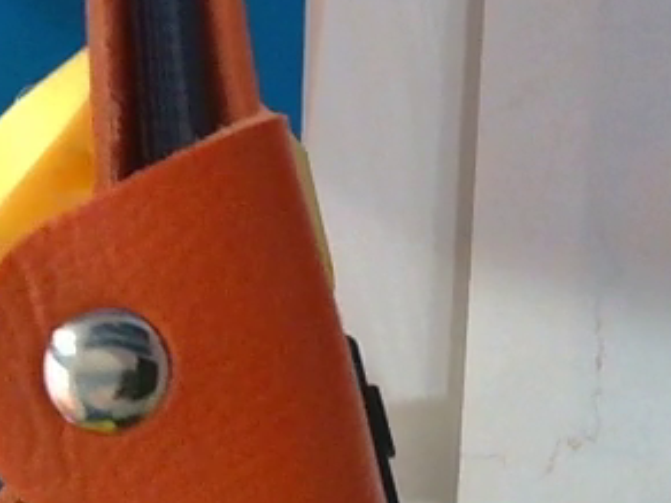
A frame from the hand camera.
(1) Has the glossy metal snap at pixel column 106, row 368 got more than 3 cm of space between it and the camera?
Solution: Yes.
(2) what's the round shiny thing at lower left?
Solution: It's a domed metal snap or rivet.
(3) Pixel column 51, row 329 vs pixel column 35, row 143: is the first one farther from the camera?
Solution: No.
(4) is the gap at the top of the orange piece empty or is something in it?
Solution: It's not empty, there's something dark in it.
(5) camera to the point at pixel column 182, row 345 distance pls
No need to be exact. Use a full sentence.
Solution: In camera coordinates, the point at pixel column 182, row 345 has a depth of 7 cm.
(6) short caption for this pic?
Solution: Close-up of a leather case
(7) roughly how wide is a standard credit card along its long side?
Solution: About 85.6 mm
